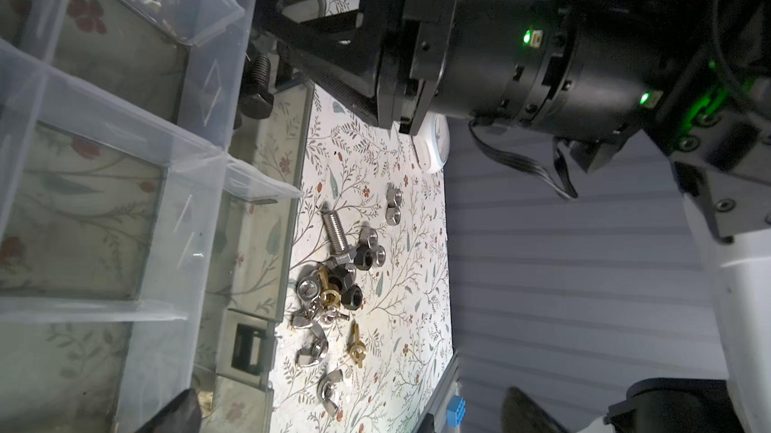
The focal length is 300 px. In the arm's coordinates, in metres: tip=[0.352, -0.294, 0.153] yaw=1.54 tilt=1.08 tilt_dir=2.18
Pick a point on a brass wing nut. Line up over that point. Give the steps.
Brass wing nut: at (355, 343)
Spot straight below the gripper: (142, 346)
Offset right in the image ≈ 0.213 m
Offset up in the image ≈ -0.041 m
Image right, in the arm's axes = (cos(yaw), sin(yaw)) = (cos(1.54), sin(1.54)) = (0.031, 1.000)
Image up, in the arm's axes = (-sin(yaw), cos(yaw)) = (-1.000, 0.031)
Move = offset right × image right + offset up × image up = 0.213 × (0.031, 1.000) + (-0.041) × (-1.000, 0.031) = (0.048, 0.212) m
Target = tip + move = (0.352, -0.294) + (0.048, 0.212) = (0.400, -0.082) m
Length of the move = √(0.048² + 0.212²) = 0.217 m
Lined up to begin with (within 0.02 m)? 0.217 ≥ 0.02, so no
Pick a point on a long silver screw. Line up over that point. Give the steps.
Long silver screw: at (335, 234)
Spot straight below the gripper: (142, 346)
Offset right in the image ≈ 0.166 m
Offset up in the image ≈ 0.069 m
Image right, in the arm's axes = (cos(yaw), sin(yaw)) = (cos(1.54), sin(1.54)) = (0.031, 1.000)
Image up, in the arm's axes = (-sin(yaw), cos(yaw)) = (-1.000, 0.031)
Move = offset right × image right + offset up × image up = 0.166 × (0.031, 1.000) + 0.069 × (-1.000, 0.031) = (-0.064, 0.168) m
Target = tip + move = (0.352, -0.294) + (-0.064, 0.168) = (0.288, -0.126) m
Length of the move = √((-0.064)² + 0.168²) = 0.180 m
Lined up to begin with (within 0.02 m)? 0.180 ≥ 0.02, so no
